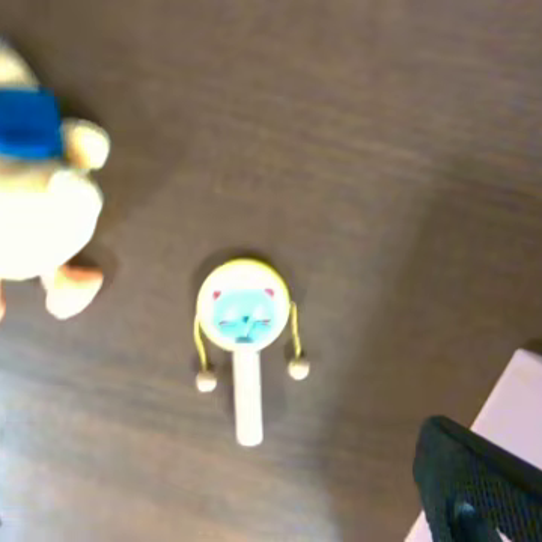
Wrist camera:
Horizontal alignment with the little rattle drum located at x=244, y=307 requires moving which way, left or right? right
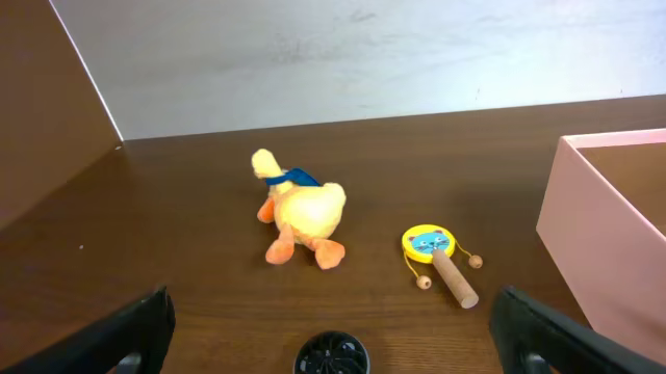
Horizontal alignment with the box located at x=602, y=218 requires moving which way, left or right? right
